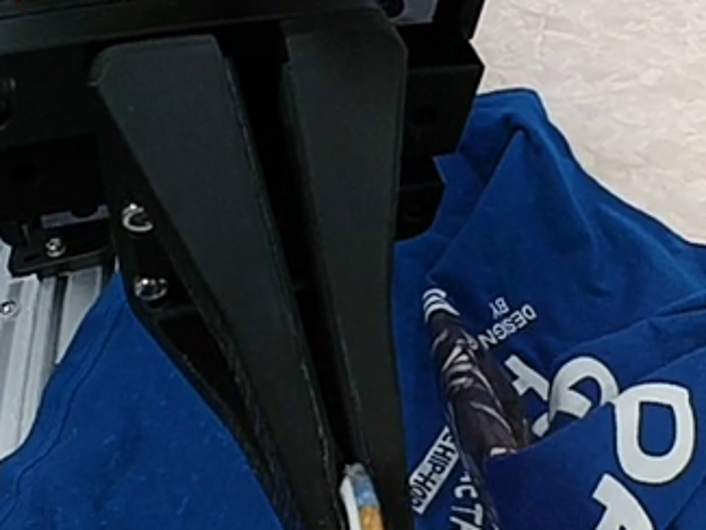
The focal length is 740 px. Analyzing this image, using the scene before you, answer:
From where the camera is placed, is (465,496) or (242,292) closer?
(242,292)

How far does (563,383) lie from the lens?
0.694 feet

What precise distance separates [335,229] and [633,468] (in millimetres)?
121

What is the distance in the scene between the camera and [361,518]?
0.085 meters

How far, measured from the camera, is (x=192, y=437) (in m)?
0.316

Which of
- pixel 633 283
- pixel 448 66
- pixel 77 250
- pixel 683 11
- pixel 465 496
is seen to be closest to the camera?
pixel 448 66

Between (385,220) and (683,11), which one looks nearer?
(385,220)

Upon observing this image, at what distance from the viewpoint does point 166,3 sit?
10.4 cm

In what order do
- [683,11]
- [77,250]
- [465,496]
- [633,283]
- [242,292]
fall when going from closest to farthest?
1. [242,292]
2. [465,496]
3. [633,283]
4. [77,250]
5. [683,11]

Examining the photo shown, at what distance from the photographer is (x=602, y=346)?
0.719ft

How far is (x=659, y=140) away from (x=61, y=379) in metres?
0.370

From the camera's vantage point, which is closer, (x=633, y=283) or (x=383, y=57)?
(x=383, y=57)

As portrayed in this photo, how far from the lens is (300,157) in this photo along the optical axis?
0.323 ft

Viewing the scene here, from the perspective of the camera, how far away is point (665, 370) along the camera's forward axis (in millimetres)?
190

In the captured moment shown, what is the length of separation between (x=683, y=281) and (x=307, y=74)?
285 millimetres

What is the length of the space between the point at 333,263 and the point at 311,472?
27mm

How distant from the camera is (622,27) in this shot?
21.25 inches

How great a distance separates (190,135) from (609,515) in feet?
0.460

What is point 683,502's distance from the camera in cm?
17.7

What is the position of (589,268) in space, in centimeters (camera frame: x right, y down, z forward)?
(11.7, 0.2, 35.5)

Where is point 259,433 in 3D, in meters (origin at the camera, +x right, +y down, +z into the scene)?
(-0.012, 0.022, 0.095)

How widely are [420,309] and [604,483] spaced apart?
0.581 ft

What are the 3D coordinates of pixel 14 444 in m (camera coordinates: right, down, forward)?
(-0.162, 0.087, 0.324)
